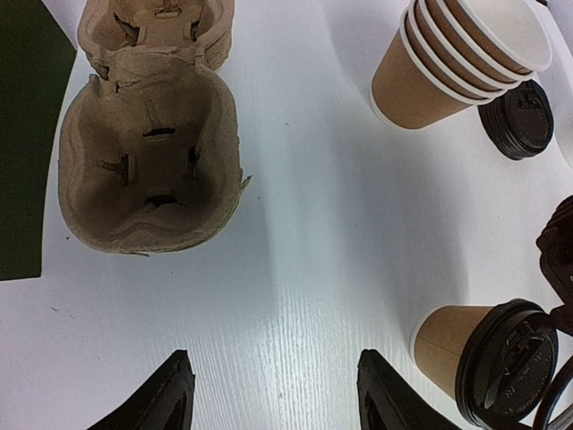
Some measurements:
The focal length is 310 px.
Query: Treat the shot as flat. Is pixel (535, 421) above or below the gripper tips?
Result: below
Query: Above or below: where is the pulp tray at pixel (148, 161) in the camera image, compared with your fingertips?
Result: above
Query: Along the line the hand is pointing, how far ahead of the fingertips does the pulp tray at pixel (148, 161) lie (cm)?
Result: 11.9 centimeters
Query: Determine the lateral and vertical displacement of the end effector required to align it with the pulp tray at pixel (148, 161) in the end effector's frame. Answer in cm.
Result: left by 8.5 centimeters / up by 3.7 centimeters
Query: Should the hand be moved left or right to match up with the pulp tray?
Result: left
